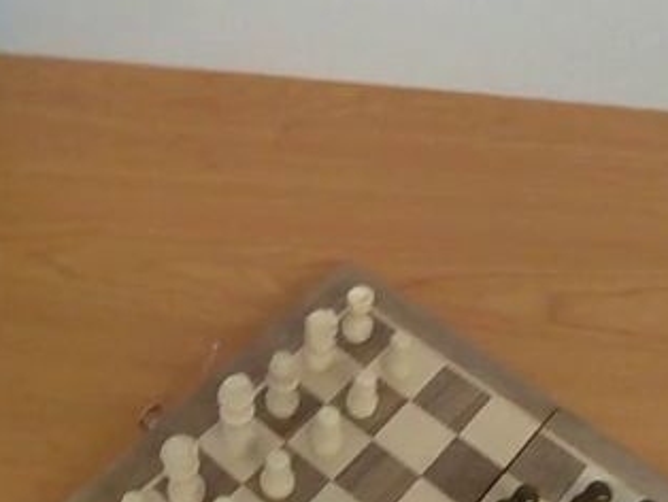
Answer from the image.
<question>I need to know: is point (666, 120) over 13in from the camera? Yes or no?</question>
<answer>Yes.</answer>
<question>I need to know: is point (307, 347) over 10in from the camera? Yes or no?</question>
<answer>Yes.</answer>
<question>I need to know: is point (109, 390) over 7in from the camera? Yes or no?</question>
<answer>Yes.</answer>
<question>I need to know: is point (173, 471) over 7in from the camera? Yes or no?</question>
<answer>Yes.</answer>
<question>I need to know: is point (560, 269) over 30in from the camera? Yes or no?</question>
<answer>No.</answer>
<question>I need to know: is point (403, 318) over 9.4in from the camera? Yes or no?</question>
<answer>Yes.</answer>
